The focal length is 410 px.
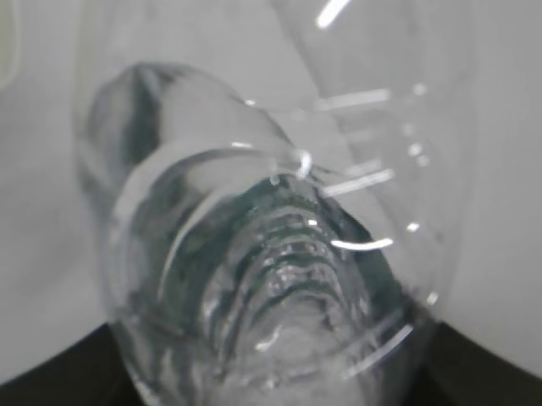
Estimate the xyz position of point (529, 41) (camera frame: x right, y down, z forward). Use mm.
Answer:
(235, -134, 383)

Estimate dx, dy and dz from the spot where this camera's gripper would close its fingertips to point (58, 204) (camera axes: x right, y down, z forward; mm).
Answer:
(-112, -17, 101)

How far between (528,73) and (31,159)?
42.0 cm

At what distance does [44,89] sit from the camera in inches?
9.33

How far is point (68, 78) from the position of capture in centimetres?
25.1

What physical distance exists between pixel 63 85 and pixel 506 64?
384mm

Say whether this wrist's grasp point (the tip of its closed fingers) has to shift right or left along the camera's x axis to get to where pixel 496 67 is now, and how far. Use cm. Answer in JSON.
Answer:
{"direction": "right", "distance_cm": 21.8}

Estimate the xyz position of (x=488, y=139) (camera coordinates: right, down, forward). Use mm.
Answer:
(225, -51, 438)

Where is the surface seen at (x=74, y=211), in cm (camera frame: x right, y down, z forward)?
(-10.8, 1.3, 22.7)

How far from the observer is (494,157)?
1.450 ft

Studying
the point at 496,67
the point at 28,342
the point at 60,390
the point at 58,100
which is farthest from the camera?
the point at 496,67

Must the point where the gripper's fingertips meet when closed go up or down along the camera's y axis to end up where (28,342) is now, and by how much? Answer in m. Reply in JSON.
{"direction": "down", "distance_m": 0.045}

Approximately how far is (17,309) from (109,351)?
150mm

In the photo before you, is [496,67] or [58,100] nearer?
[58,100]

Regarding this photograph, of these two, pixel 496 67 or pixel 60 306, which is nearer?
pixel 60 306

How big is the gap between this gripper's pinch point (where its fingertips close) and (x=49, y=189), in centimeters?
15.6

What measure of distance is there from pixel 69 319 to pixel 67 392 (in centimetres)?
16.7

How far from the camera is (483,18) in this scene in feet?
1.282

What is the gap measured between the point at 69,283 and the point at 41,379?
0.165 meters

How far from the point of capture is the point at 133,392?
2.74 inches

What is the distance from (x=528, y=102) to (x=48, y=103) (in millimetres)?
415

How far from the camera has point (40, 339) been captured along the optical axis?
0.195 m

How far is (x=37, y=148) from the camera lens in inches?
8.78

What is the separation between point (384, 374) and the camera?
0.090 metres

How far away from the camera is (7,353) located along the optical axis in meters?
0.182

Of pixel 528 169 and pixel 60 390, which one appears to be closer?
pixel 60 390

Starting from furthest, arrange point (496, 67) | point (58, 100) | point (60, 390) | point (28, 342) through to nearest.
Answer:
1. point (496, 67)
2. point (58, 100)
3. point (28, 342)
4. point (60, 390)
